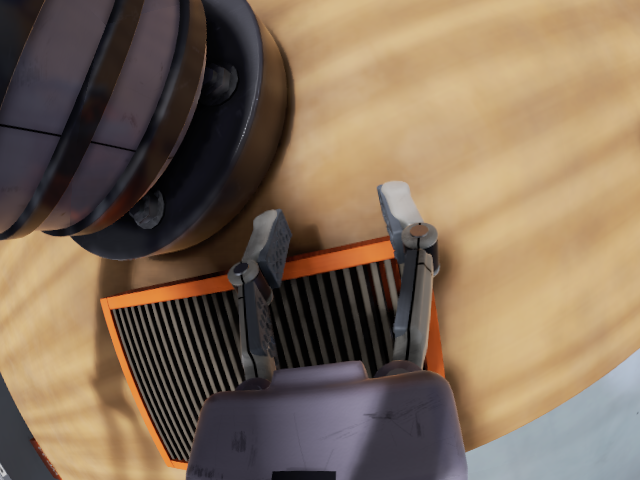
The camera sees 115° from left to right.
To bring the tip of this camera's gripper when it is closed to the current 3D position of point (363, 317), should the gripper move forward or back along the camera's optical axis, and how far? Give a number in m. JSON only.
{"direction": "forward", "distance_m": 0.044}

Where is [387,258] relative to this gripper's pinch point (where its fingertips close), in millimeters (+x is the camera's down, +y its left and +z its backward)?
(13, -28, -22)

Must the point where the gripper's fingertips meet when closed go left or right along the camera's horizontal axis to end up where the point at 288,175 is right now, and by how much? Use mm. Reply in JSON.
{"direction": "left", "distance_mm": 24}

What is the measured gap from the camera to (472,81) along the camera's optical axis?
165mm

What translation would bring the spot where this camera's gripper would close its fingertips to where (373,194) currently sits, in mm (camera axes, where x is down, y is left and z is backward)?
(-22, -26, -54)

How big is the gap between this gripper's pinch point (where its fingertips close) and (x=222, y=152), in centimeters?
7.0

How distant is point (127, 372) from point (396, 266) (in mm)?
204

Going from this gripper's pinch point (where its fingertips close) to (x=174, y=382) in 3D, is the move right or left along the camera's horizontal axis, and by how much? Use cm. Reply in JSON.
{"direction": "left", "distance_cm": 10.5}

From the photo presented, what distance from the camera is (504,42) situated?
0.516 feet

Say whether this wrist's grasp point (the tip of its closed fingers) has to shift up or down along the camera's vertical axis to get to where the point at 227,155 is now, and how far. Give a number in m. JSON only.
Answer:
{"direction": "up", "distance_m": 0.038}

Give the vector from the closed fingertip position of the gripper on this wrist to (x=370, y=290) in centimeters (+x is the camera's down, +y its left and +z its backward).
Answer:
(3.2, -2.2, -4.1)

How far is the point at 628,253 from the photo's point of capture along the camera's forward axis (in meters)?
0.150

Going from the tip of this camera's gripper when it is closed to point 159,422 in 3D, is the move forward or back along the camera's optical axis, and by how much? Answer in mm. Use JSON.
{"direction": "forward", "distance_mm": 68}

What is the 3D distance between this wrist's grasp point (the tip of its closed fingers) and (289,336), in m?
0.077

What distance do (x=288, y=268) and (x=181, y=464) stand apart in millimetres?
192

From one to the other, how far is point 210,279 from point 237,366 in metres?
0.055

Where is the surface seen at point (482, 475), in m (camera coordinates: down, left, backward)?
(1.072, -0.740, -1.035)

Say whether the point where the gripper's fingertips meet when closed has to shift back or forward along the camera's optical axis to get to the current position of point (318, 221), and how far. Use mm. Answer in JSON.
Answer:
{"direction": "forward", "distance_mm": 61}

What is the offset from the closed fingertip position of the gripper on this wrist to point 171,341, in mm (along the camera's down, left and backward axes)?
(70, 101, -53)

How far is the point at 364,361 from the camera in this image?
0.523 ft
